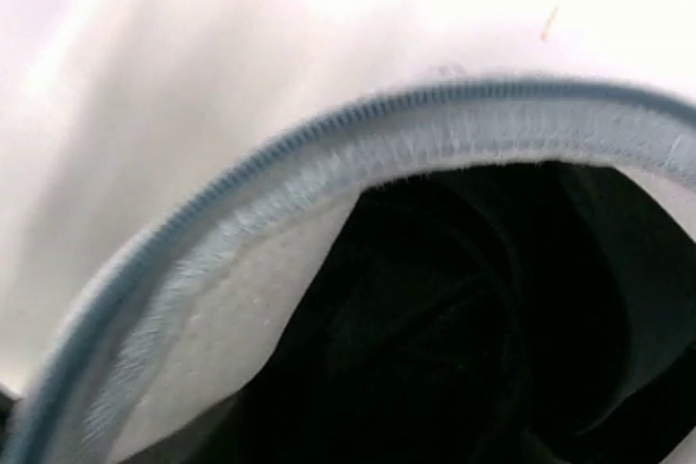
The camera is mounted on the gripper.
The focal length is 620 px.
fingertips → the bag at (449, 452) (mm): 28
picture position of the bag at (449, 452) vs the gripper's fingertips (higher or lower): lower
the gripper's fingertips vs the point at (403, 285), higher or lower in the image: lower
